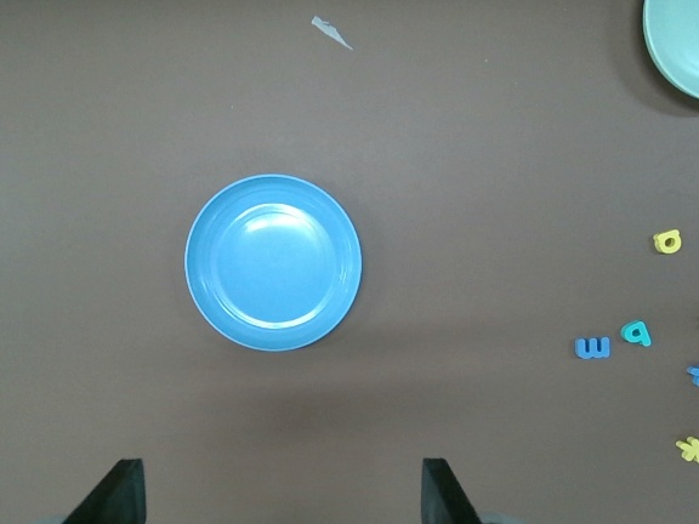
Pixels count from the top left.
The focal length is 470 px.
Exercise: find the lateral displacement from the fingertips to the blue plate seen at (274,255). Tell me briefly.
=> That's 3.6 centimeters left.
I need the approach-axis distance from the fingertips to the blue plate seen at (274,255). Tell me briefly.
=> 38.5 centimeters from the fingertips.
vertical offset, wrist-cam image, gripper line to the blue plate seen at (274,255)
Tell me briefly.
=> Should be 7.1 centimeters up.
